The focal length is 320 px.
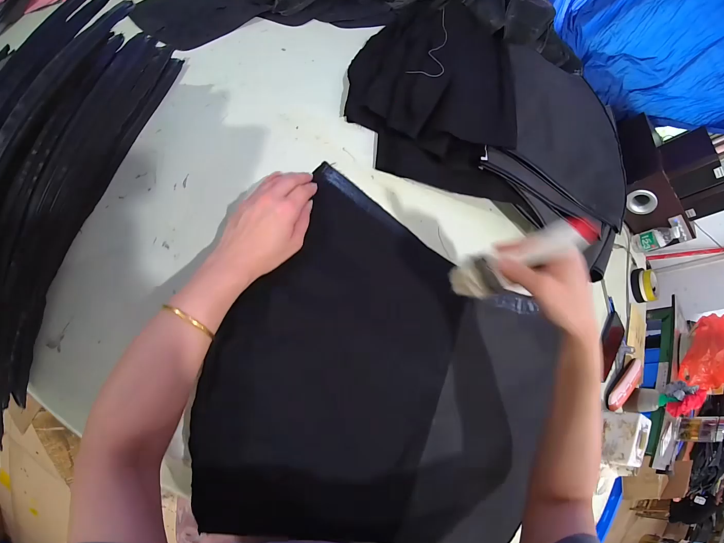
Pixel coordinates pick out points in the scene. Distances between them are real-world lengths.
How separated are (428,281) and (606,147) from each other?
1.527 ft

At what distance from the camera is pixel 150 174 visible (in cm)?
31.5

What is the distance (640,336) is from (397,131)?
2.689 ft

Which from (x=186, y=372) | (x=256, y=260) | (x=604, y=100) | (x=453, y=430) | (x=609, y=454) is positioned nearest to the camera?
(x=186, y=372)

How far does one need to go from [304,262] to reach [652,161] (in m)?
0.86

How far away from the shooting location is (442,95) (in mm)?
423

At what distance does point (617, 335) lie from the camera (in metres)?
0.55

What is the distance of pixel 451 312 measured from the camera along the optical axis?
402mm

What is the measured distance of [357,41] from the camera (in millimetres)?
478

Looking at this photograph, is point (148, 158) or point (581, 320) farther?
point (148, 158)

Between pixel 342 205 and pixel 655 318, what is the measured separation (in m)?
0.94

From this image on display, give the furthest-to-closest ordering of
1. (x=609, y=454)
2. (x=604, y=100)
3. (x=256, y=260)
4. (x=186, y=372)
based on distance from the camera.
(x=604, y=100), (x=609, y=454), (x=256, y=260), (x=186, y=372)

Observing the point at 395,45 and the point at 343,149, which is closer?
the point at 343,149

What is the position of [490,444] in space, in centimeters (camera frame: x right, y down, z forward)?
(17.4, 23.7, 36.0)

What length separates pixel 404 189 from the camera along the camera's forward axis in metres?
0.44

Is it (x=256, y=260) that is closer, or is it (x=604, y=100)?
(x=256, y=260)

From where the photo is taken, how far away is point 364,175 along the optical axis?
41.8cm

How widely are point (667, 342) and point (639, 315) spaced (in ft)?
0.42

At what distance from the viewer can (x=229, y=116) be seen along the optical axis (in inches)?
14.40

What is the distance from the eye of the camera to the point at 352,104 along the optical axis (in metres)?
0.43

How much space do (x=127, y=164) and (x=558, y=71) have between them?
0.86 metres

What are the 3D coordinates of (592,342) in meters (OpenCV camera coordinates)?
(0.217, 0.065, 0.234)

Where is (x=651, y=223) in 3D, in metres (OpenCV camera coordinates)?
(0.850, -0.161, 0.630)
